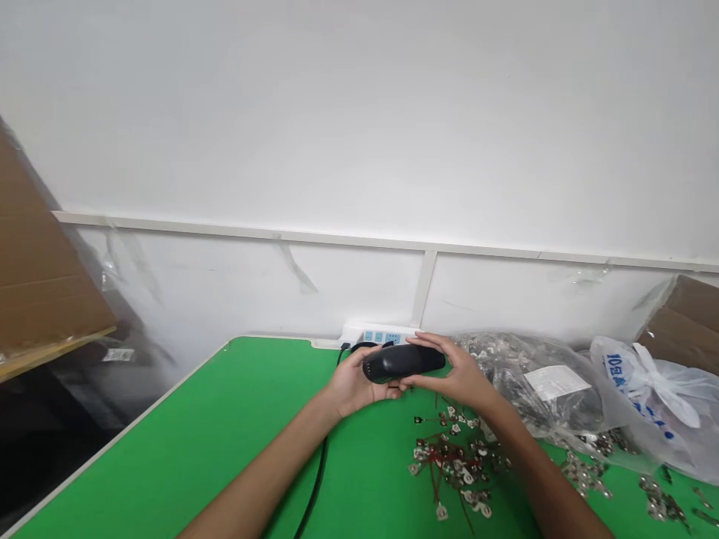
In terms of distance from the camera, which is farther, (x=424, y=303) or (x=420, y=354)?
(x=424, y=303)

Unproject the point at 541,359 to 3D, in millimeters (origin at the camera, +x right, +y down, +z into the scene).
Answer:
(368, 248, 409)

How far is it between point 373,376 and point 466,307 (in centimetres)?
30.8

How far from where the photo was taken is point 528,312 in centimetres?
50.4

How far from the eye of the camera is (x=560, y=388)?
1.137 feet

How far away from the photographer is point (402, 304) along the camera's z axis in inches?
21.28

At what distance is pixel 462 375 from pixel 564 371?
24.5 centimetres

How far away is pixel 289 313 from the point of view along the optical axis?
62.5 centimetres

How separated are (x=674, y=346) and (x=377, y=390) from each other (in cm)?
72.0

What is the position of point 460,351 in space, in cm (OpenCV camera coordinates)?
(15.0, 16.4, 32.5)

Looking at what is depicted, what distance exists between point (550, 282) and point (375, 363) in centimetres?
44.5

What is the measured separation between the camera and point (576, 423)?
314 mm

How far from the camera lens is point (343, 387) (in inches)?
14.19

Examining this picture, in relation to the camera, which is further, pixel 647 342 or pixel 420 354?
pixel 647 342

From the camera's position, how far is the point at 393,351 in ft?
1.123

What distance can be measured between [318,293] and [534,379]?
49.5 cm

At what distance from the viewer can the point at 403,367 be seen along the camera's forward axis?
0.335 meters

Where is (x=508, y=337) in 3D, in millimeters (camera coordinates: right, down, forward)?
(342, 212, 483)

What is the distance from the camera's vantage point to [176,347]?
79.1cm

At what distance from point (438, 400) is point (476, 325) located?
237mm

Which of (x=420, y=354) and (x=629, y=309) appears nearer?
(x=420, y=354)
